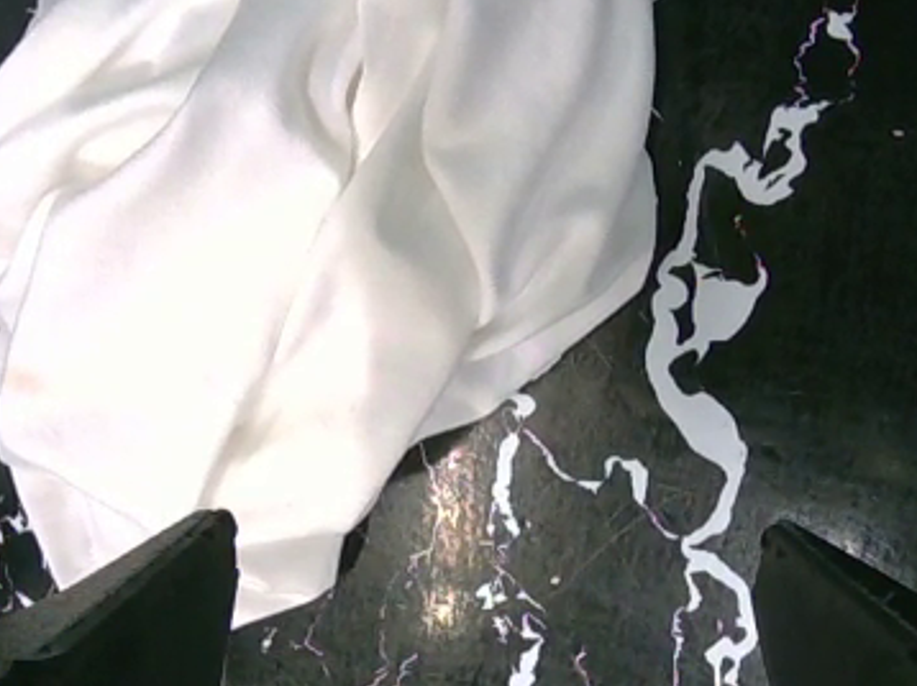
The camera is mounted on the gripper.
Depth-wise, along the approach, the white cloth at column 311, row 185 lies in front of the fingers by 70mm.
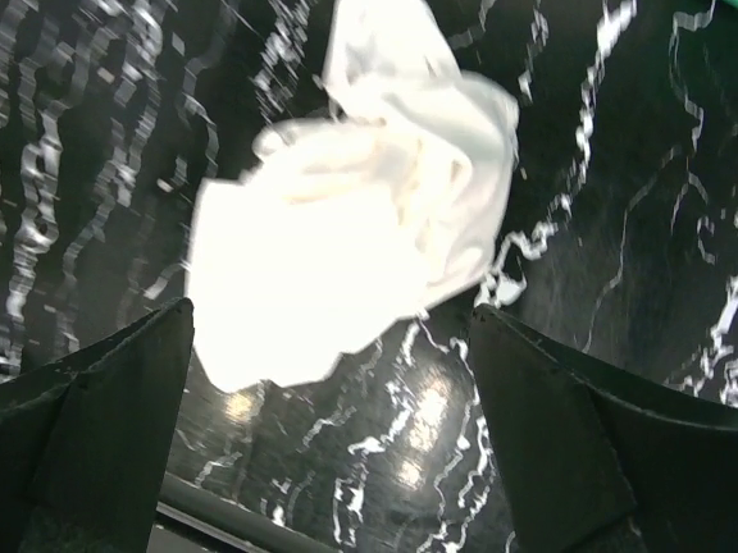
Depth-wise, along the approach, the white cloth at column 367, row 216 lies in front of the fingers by 97mm.
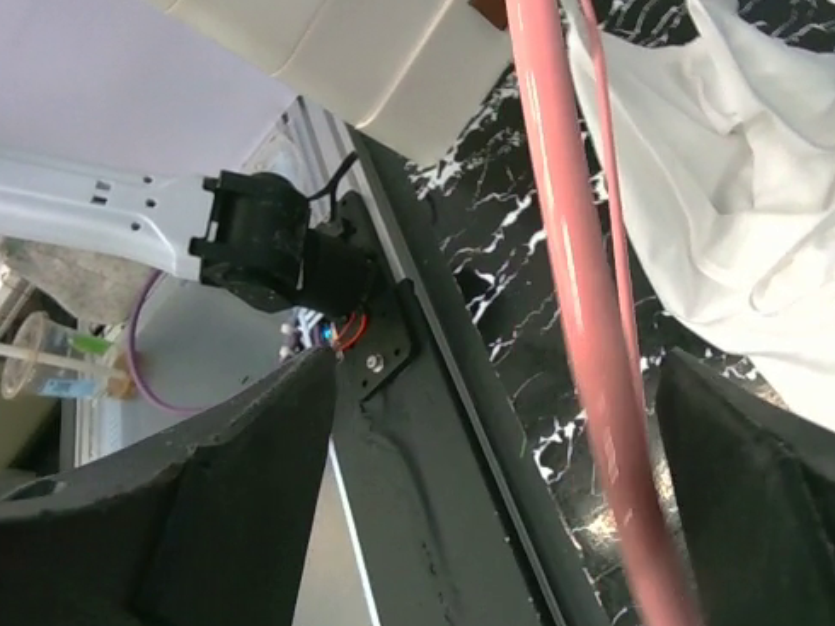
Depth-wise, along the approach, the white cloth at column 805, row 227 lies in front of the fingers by 147mm.
